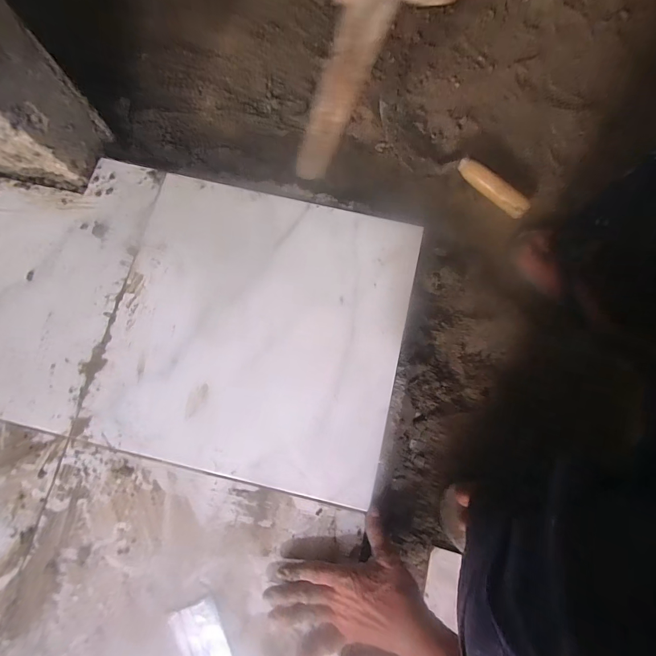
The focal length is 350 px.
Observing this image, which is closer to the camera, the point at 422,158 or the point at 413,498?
the point at 413,498

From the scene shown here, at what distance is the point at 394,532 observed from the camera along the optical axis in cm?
47.1

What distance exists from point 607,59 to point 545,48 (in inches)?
4.34

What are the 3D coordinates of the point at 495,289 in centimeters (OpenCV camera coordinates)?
(26.1, -6.0, 54.5)

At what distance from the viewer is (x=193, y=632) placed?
0.411 metres

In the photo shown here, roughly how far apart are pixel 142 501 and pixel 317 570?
0.234m

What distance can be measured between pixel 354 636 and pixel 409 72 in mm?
858

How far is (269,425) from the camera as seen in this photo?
1.486 ft

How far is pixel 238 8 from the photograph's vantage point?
2.204 feet

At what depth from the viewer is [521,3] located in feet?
2.164

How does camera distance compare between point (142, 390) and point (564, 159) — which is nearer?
point (142, 390)

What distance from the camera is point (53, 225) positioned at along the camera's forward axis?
514mm

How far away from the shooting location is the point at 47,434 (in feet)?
1.496

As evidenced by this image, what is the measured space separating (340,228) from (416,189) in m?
0.166

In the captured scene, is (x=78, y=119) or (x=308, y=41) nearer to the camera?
(x=78, y=119)

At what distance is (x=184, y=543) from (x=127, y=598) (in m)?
0.084

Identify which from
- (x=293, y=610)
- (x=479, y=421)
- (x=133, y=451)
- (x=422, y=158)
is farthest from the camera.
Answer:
(x=422, y=158)

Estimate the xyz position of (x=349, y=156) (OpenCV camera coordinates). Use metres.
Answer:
(0.037, -0.287, 0.587)

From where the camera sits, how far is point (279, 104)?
2.052 feet

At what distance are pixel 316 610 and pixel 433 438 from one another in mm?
256

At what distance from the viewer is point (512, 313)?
21.19 inches

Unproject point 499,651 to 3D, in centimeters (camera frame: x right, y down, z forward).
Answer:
(8.0, 15.0, 16.3)

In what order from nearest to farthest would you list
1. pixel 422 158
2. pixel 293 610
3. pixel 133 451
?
1. pixel 293 610
2. pixel 133 451
3. pixel 422 158
